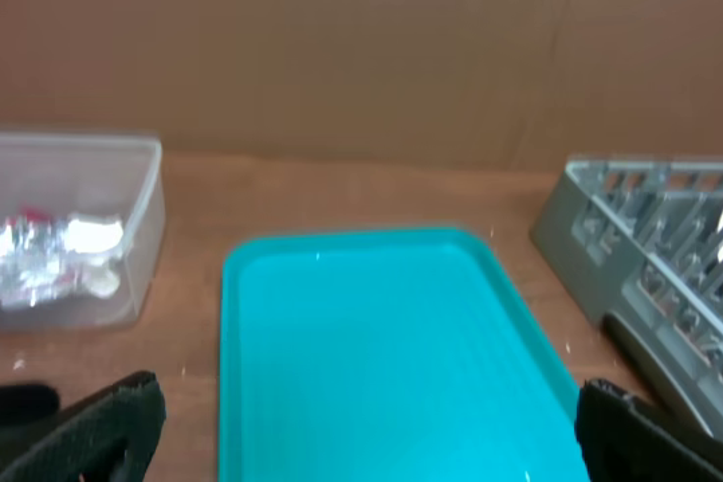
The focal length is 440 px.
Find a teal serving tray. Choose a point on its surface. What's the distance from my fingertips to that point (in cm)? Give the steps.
Where the fingertips would meet: pixel (367, 396), depth ~ 9.5 cm
Teal serving tray: pixel (399, 381), depth ~ 38.3 cm
Ahead = object depth - fingertip depth = 38.3 - 9.5 = 28.8 cm
Right of the fingertips ~ 2.5 cm
Down from the fingertips ~ 8.9 cm
Distance = sqrt(ahead**2 + right**2 + down**2) = sqrt(28.8**2 + 2.5**2 + 8.9**2) = 30.2 cm
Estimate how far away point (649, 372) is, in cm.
41.1
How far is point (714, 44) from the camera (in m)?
0.619
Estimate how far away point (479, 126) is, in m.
0.661
